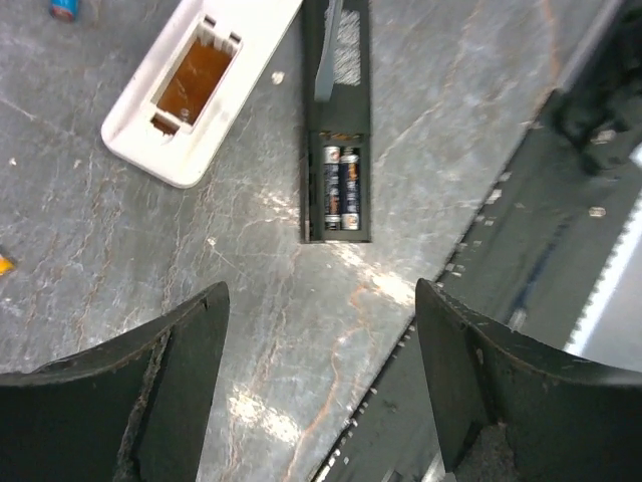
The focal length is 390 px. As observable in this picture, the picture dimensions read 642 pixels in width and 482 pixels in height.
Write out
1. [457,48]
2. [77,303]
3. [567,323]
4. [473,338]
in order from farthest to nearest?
[567,323] → [457,48] → [77,303] → [473,338]

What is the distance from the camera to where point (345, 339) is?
23.0cm

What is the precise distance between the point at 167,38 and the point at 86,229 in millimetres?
99

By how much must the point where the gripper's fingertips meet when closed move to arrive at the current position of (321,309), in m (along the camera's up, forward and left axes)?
(-0.019, 0.076, 0.001)

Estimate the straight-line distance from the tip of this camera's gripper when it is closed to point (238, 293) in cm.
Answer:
7.7

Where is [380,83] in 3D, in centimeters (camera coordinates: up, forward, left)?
(9.6, 23.9, -3.3)

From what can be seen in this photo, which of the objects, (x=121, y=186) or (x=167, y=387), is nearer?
(x=167, y=387)

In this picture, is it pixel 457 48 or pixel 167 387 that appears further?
pixel 457 48

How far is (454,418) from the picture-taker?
105 millimetres

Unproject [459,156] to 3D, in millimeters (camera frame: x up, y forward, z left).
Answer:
(56, 255, -86)

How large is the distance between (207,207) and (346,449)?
0.159 m

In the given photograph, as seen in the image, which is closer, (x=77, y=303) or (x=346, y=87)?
(x=77, y=303)

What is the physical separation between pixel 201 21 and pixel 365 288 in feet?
0.537

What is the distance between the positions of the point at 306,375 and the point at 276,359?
0.020 m

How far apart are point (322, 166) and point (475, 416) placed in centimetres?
15.3

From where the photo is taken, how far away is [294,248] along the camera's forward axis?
22.1 centimetres

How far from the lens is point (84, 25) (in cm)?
19.0

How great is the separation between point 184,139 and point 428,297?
13.1 cm

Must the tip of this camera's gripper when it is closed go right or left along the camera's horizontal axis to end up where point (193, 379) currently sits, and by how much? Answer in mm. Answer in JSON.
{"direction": "left", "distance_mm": 35}

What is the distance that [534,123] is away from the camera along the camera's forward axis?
0.275 meters

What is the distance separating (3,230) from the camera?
179 mm

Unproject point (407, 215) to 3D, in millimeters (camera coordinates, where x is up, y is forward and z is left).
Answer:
(16, 243, -50)

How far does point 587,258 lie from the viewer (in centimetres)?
28.4

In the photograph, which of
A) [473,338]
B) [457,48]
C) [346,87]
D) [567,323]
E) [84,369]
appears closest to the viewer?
[84,369]

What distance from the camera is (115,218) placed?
0.633ft

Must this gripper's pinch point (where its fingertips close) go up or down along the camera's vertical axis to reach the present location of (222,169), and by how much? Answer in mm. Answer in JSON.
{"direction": "up", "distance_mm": 58}

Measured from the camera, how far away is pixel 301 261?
22.2cm
